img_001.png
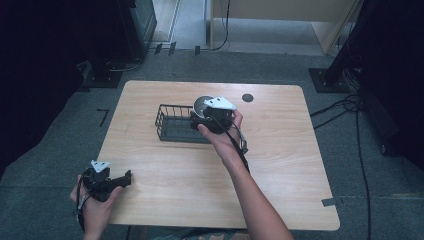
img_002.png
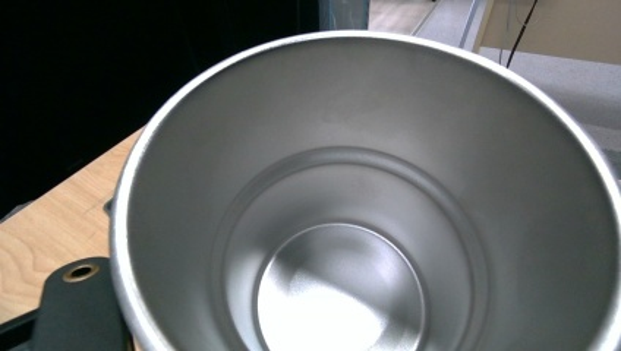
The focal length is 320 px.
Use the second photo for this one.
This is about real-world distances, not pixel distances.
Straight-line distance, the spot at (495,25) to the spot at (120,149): 52.2 inches.
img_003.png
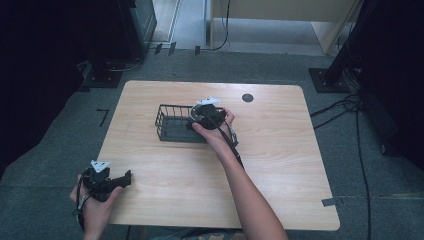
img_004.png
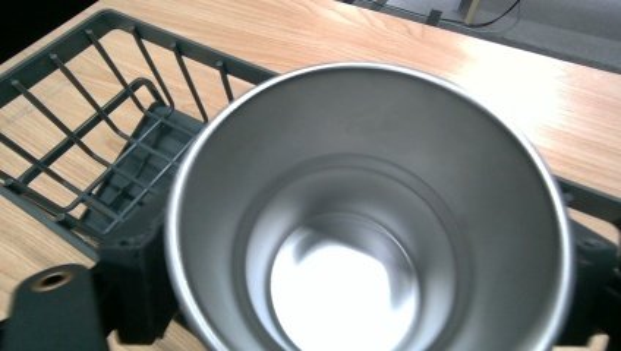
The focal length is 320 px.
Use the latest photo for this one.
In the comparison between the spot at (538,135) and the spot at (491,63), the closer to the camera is the spot at (538,135).
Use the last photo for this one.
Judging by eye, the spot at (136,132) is 9.8 inches from the camera.
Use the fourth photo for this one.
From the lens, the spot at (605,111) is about 9.6 inches away.
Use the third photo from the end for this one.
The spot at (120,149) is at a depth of 16.3 inches.
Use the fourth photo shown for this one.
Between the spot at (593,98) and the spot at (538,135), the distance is 2.6 inches.
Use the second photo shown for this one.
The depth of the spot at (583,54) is 42.2 inches.
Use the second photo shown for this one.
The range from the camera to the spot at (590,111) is 56.9 inches.
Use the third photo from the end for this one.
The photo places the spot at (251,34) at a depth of 55.0 inches.
